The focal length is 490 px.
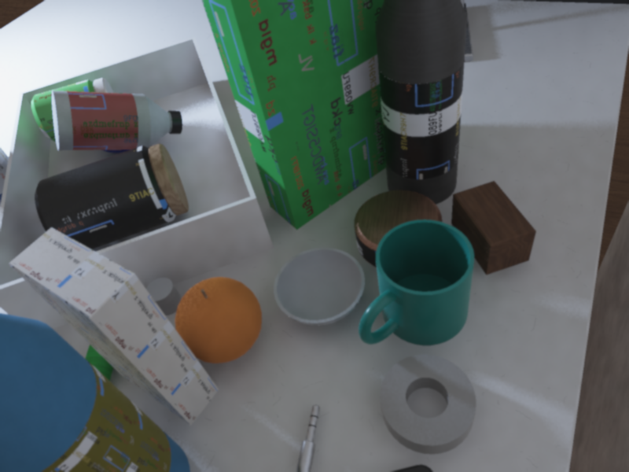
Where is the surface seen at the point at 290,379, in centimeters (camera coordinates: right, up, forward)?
(-2.1, -12.3, 42.5)

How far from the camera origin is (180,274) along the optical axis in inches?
20.12

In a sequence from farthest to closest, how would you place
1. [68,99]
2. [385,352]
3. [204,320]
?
[68,99] → [385,352] → [204,320]

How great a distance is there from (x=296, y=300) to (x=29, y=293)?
251mm

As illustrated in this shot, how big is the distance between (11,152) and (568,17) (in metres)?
0.788

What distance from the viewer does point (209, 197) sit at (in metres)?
0.595

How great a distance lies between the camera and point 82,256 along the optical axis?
322mm

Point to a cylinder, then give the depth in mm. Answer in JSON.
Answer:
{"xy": [164, 295], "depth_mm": 476}

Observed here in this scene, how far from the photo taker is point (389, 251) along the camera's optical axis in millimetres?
426

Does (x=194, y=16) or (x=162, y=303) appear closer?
(x=162, y=303)

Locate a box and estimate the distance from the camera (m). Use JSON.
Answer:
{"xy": [117, 321], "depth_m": 0.306}

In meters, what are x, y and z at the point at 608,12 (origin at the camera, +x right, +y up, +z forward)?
(0.430, 0.327, 0.723)

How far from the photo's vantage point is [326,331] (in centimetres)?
45.0

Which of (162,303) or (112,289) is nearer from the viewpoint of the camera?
(112,289)

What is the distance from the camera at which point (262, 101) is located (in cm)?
41.9

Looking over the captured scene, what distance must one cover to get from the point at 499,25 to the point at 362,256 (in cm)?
48.1

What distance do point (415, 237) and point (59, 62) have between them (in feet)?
2.680

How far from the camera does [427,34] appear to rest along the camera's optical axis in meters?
0.390

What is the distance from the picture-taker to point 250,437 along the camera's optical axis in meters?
0.398

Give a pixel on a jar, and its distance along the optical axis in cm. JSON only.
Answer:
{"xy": [112, 197], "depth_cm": 51.0}
